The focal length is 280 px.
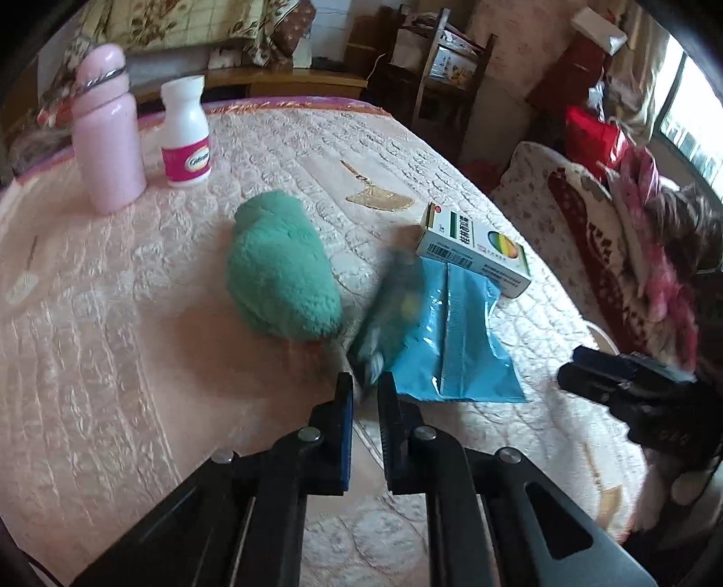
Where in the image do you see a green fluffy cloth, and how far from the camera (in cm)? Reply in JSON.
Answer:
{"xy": [283, 267], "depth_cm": 11.6}

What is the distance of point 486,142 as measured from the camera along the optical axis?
1237mm

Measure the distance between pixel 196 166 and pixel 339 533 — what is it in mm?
296

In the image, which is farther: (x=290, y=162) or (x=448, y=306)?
(x=290, y=162)

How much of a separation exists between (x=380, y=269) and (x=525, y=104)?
1649 mm

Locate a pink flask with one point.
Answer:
(111, 149)

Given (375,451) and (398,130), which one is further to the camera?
(398,130)

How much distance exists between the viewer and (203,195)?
20.8cm

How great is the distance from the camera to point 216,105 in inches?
13.97

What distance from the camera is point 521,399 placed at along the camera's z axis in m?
0.14

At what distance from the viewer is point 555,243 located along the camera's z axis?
26.18 inches

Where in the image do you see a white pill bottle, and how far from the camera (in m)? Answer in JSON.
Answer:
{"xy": [186, 136], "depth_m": 0.171}

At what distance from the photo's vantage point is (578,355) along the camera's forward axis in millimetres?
173

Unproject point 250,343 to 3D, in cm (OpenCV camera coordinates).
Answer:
(-6.2, 1.9, 14.6)

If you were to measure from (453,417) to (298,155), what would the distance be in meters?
0.30

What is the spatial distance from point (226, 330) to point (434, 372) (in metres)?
0.12

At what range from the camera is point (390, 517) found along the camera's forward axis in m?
0.11

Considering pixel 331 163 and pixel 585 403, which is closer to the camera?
pixel 585 403

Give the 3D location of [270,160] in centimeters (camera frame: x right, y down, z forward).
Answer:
(-10.0, -16.6, 26.3)

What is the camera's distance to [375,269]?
7.92 inches
